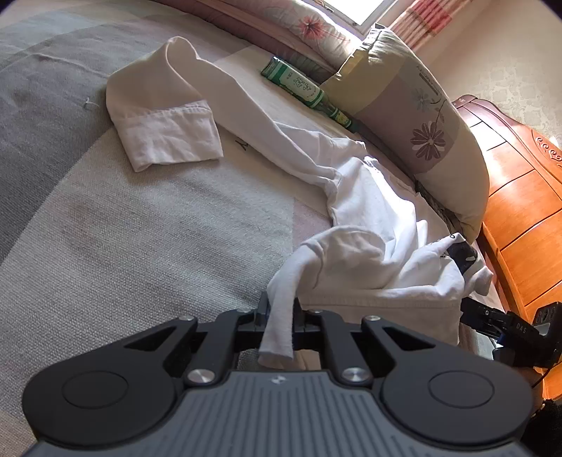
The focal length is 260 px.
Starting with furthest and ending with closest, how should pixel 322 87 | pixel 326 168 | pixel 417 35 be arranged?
1. pixel 417 35
2. pixel 322 87
3. pixel 326 168

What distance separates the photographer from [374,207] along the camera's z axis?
33.9 cm

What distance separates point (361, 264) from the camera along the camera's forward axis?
0.152m

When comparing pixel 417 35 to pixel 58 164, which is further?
pixel 417 35

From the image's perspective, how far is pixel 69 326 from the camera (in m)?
0.089

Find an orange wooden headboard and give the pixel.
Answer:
[520, 197]

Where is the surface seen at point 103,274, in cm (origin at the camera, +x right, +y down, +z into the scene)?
(-9.0, 1.9, 11.3)

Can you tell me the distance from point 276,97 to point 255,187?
273 millimetres

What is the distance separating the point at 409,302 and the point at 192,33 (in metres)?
0.625

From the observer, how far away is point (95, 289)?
4.18 inches

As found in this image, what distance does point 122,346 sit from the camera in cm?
6.5

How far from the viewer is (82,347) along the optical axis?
0.288 feet

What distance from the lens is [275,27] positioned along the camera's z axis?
0.586 m

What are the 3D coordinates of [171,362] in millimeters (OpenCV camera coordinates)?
(-30, 36, 64)

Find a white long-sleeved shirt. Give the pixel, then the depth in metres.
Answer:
[369,218], 0.313 metres

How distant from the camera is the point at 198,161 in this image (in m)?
0.200

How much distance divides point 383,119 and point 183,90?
496 mm

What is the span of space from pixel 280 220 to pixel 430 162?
0.557 metres

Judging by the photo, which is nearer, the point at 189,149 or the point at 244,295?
the point at 244,295
